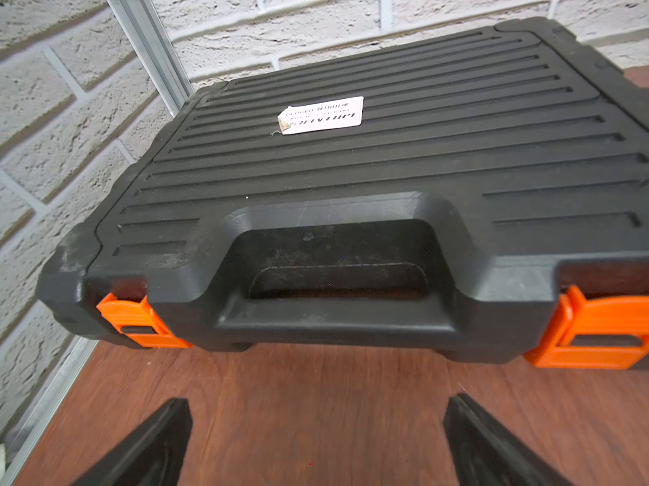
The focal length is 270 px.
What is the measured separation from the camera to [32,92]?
9.59 inches

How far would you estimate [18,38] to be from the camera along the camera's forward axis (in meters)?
0.235

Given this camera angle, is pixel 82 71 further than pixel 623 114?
Yes

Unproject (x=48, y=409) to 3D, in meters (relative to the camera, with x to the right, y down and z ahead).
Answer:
(-0.249, 0.141, 0.240)

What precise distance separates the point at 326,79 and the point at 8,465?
40.1cm

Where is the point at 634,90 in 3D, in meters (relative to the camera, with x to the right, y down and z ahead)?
(0.167, -0.077, 0.150)

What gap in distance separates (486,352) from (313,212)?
0.102m

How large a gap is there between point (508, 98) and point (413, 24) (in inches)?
8.52

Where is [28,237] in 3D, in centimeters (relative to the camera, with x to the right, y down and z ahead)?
(-26.3, -0.4, 23.8)

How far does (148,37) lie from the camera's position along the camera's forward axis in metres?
0.346

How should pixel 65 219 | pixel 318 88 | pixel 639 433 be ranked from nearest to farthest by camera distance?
pixel 639 433 → pixel 318 88 → pixel 65 219

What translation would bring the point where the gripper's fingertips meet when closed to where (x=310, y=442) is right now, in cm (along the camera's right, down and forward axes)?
(-0.6, 4.8, 4.9)

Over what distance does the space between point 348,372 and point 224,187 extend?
133mm

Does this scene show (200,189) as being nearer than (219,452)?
No

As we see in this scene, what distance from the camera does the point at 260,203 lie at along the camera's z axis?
0.157 metres

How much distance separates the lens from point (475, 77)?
0.195 meters

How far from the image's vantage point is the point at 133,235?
0.165m

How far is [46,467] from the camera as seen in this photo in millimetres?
164

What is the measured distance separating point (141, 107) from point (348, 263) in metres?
0.366

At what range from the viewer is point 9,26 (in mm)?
229

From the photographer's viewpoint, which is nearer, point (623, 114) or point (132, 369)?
point (623, 114)

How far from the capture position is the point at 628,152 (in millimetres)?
127

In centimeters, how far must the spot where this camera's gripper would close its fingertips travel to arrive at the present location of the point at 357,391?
6.9

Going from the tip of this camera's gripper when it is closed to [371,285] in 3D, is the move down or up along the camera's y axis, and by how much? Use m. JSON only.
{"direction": "up", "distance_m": 0.027}

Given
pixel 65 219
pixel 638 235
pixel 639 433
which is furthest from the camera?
pixel 65 219

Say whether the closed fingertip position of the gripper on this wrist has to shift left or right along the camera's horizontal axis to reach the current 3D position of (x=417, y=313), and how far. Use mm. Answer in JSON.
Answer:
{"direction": "right", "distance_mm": 43}

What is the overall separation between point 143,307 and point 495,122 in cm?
21.9
